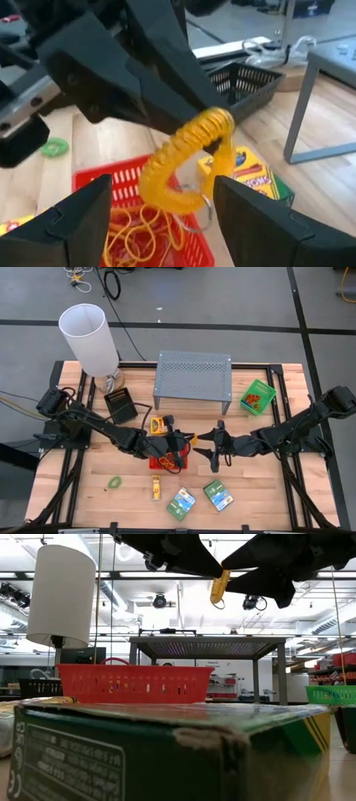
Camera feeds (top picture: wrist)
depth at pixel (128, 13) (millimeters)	116
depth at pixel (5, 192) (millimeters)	356
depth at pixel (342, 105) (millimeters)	501
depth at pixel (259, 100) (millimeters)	476
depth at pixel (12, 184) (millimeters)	369
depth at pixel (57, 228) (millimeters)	58
